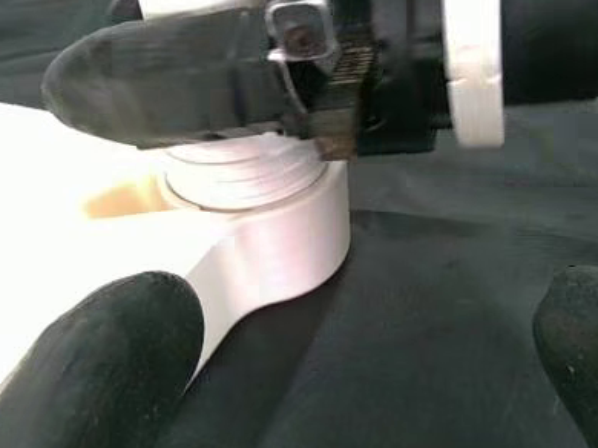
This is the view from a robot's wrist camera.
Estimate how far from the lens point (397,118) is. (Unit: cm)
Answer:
roughly 13.4cm
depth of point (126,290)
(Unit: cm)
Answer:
roughly 8.8cm
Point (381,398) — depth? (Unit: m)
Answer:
roughly 0.187m
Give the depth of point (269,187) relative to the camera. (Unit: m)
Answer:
roughly 0.183m
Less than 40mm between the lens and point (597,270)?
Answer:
no
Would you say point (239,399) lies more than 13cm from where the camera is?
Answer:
yes
